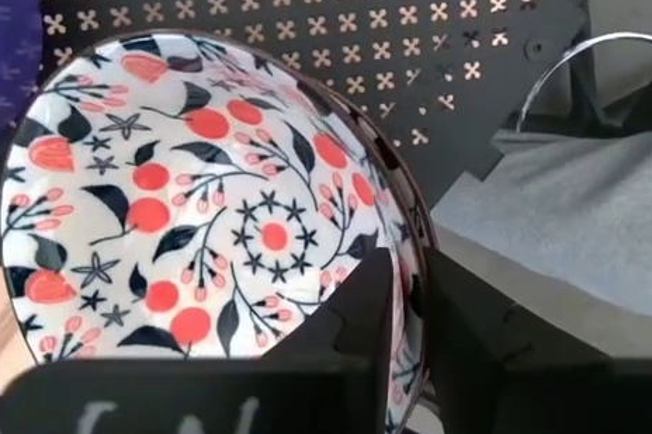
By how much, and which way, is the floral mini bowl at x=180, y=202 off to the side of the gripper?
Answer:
66 millimeters left
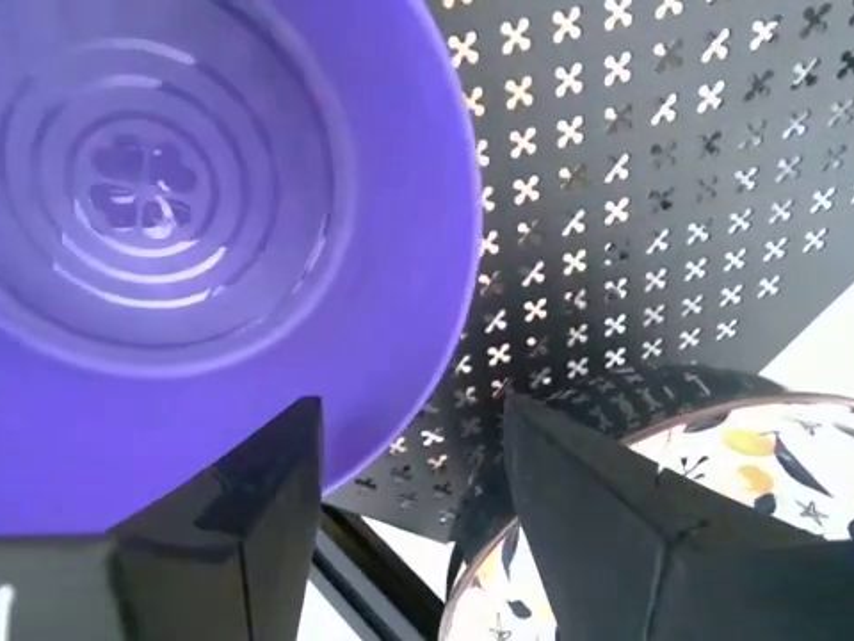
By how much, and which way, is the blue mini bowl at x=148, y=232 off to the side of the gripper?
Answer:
61 millimeters left
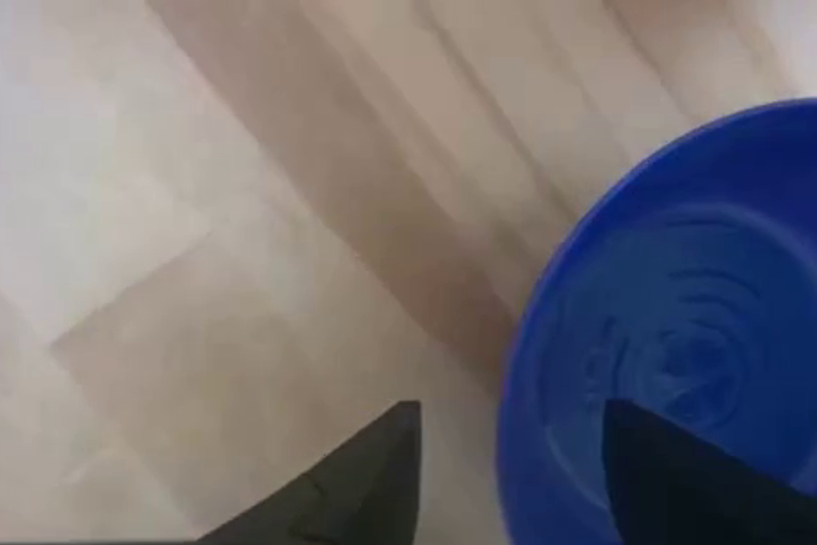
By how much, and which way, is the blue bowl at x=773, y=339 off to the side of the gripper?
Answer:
69 millimeters right
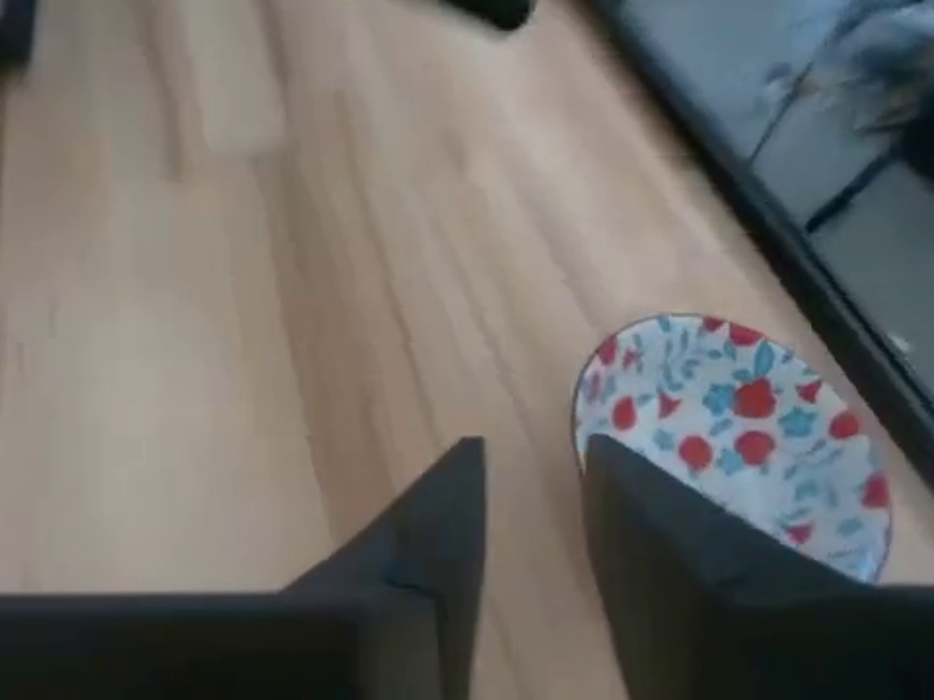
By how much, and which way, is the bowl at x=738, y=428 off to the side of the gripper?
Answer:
102 millimeters right
